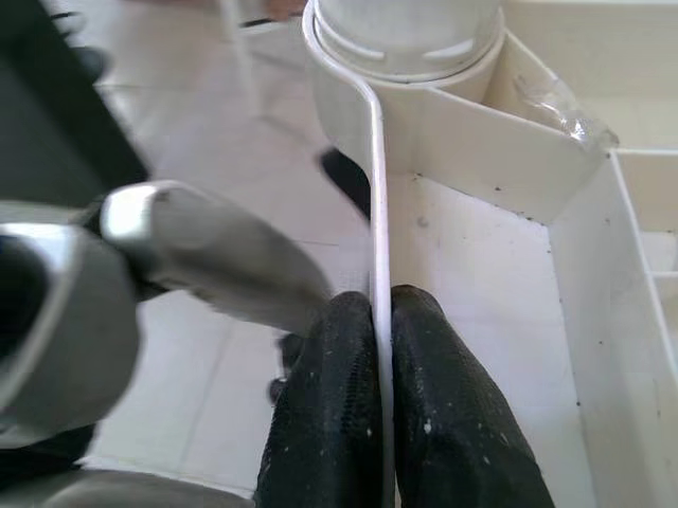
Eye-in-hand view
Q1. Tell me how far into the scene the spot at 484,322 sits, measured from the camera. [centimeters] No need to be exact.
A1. 15

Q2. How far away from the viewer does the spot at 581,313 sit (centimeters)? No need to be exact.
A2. 14

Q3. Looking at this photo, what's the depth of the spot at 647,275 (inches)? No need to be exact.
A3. 4

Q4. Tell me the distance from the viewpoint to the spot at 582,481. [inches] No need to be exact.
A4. 5

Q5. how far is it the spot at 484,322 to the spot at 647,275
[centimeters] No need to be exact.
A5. 5

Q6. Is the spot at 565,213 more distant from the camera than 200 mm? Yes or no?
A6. No

